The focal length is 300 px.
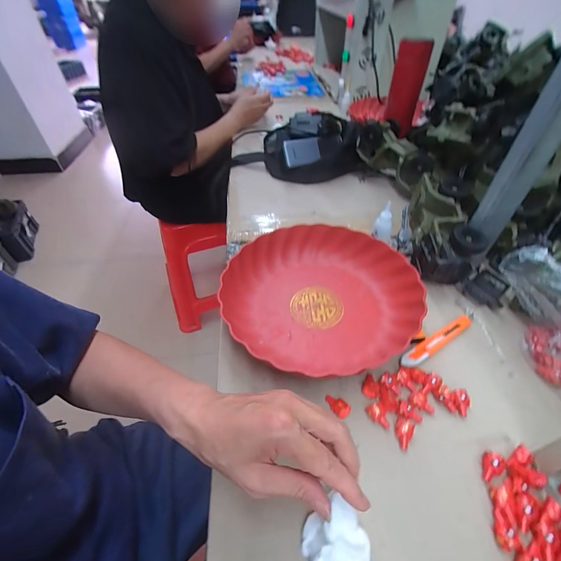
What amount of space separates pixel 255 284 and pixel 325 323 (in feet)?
0.37

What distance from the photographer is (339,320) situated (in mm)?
393

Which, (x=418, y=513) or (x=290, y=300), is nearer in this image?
(x=418, y=513)

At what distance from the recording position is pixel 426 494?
0.27 metres

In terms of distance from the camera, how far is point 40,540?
20.8cm

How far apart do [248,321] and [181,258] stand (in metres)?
0.72

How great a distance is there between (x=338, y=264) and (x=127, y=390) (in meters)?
0.32

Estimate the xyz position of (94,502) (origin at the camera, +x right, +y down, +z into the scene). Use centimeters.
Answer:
(-18.5, 22.2, 29.9)

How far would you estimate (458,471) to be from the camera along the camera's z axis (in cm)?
28.0

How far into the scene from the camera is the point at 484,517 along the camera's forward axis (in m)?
0.26

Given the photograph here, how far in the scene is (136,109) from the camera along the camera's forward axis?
741 millimetres

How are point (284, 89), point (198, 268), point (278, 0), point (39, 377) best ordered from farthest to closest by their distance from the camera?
point (278, 0), point (198, 268), point (284, 89), point (39, 377)

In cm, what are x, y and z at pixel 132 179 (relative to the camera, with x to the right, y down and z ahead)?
(-40.1, -27.3, 81.5)

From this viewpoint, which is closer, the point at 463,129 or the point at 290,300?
the point at 290,300

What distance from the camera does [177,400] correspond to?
243 millimetres

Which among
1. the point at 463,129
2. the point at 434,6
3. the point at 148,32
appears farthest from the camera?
the point at 434,6

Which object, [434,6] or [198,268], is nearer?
[434,6]

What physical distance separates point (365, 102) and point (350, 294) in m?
0.71

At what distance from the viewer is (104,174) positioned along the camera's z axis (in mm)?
2174

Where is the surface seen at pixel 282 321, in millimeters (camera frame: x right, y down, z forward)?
(2, 54, 397)

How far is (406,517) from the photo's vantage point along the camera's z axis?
0.838 ft

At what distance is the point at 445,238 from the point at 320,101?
0.84m

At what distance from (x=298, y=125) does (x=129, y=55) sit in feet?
1.48
